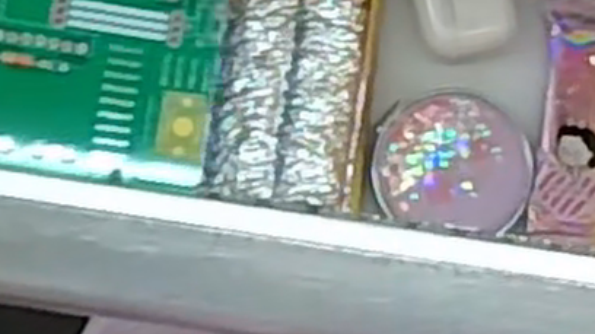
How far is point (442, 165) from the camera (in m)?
0.505
